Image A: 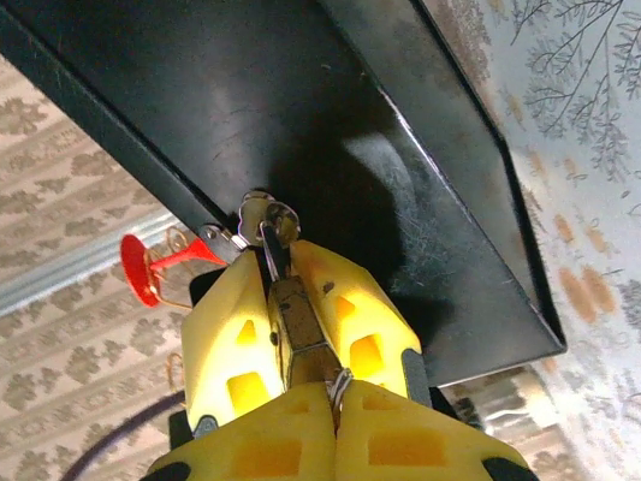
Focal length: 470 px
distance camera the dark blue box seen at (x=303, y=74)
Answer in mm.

122 millimetres

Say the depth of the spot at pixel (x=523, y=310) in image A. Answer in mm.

162 millimetres

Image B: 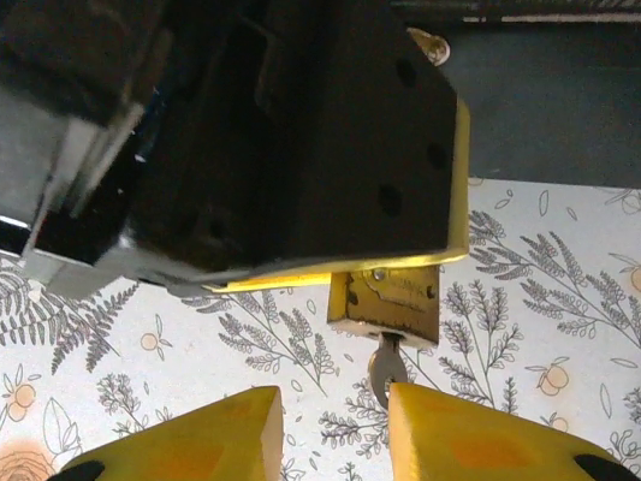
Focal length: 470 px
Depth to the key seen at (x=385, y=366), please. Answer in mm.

110 millimetres

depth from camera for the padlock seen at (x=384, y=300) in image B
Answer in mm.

107 millimetres

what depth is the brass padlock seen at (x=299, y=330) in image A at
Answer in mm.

96 millimetres

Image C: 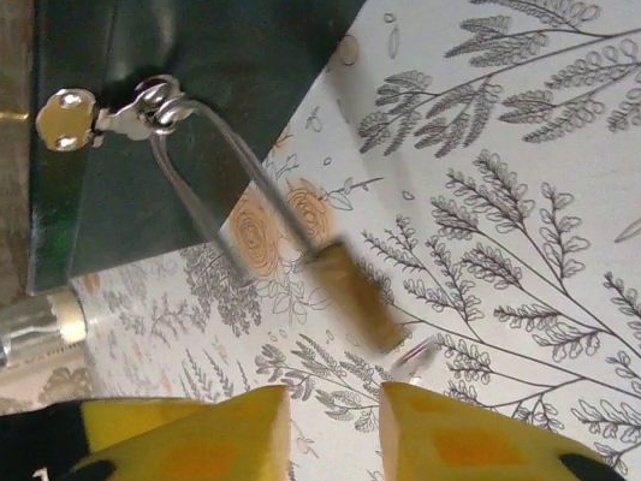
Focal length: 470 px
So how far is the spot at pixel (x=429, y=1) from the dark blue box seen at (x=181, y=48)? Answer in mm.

64 millimetres

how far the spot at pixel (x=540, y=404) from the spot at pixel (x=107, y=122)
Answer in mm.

138 millimetres

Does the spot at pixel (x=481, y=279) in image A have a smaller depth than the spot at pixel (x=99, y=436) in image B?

yep

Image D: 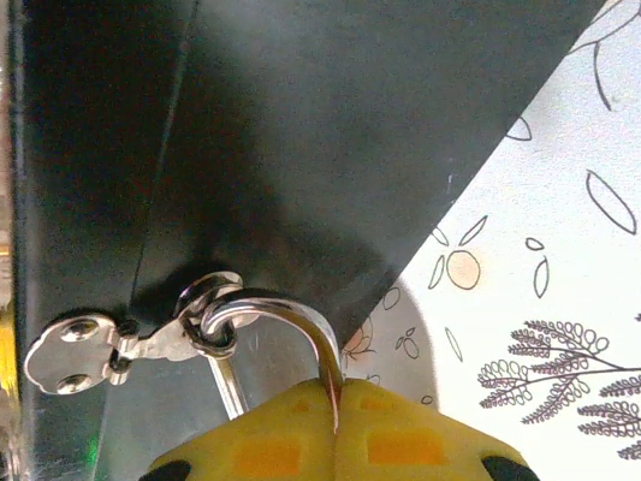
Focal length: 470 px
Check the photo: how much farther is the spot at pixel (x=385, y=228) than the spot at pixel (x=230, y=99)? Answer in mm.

41 millimetres

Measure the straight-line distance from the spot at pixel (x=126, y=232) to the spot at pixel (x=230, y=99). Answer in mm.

24 millimetres

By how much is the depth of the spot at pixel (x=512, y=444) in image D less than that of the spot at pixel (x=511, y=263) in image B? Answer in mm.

116 millimetres

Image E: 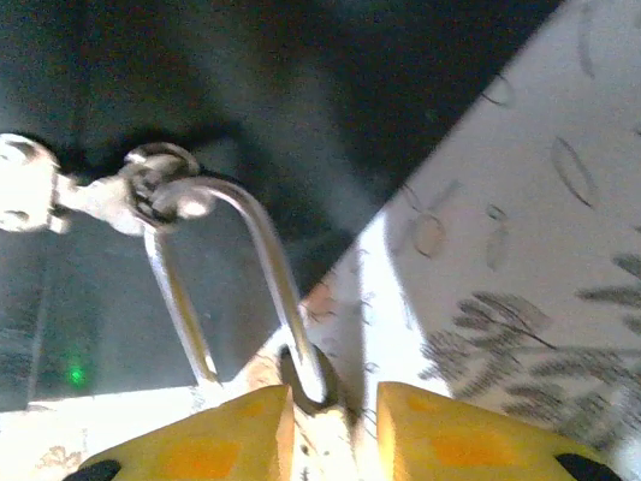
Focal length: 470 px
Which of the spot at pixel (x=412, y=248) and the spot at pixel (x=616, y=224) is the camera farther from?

the spot at pixel (x=412, y=248)

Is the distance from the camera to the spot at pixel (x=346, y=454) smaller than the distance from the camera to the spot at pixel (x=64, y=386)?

yep

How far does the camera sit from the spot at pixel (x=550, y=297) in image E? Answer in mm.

80 millimetres

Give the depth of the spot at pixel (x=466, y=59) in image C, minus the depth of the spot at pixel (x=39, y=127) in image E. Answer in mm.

45 millimetres

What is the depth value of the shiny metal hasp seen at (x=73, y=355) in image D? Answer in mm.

77 millimetres

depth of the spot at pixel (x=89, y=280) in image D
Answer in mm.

70 millimetres

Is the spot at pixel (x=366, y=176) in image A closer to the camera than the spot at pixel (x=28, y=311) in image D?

nope

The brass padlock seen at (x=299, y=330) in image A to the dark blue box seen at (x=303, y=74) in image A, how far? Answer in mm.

67 millimetres

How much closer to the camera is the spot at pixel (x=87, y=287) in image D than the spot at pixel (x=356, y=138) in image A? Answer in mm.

60 millimetres

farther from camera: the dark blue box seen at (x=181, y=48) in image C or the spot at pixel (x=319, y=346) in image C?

the spot at pixel (x=319, y=346) in image C

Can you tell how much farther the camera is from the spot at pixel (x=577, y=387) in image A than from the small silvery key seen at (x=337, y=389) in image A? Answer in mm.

321 millimetres

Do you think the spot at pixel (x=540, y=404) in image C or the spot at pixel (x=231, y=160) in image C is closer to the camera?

the spot at pixel (x=540, y=404) in image C

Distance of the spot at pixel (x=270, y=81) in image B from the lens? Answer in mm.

78 millimetres

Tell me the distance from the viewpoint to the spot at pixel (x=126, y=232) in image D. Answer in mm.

68 millimetres

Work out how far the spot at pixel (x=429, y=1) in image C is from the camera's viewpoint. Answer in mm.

118 millimetres

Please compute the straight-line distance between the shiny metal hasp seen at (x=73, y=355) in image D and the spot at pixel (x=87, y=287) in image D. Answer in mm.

14 millimetres

